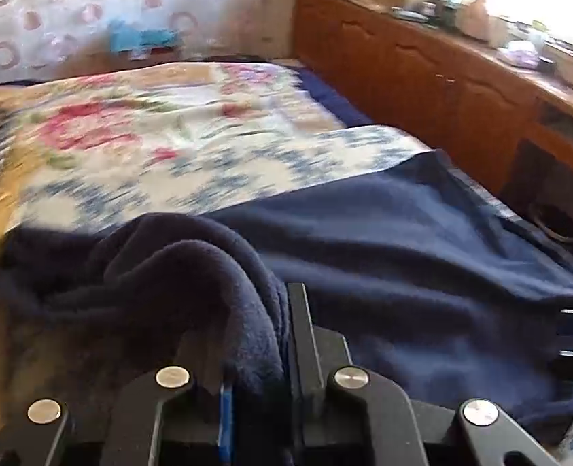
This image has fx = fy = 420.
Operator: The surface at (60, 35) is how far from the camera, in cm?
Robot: Approximately 159 cm.
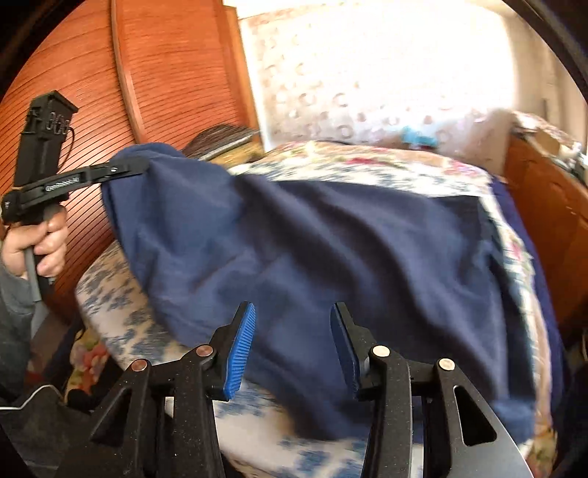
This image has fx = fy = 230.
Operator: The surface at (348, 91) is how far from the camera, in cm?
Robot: Approximately 155 cm.
